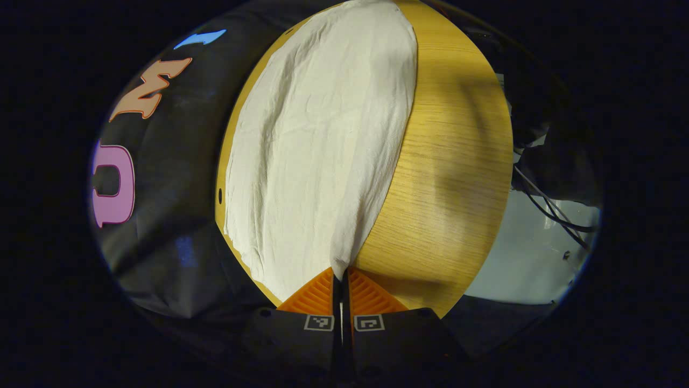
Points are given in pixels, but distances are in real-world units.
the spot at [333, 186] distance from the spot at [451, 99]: 11.5cm
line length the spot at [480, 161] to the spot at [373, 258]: 10.2cm
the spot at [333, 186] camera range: 13.8cm
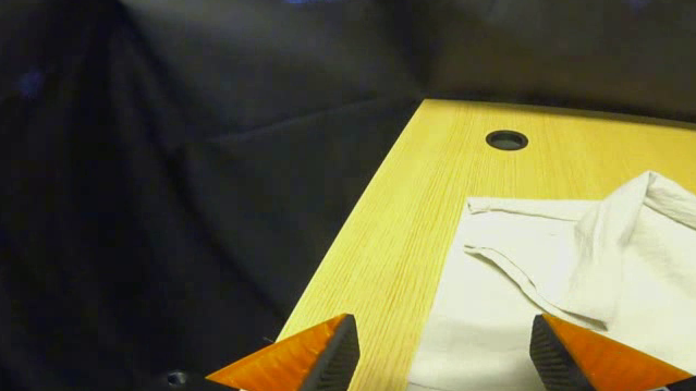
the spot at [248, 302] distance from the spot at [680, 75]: 100.7cm
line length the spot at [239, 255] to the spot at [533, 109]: 67.0cm
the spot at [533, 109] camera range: 44.7cm
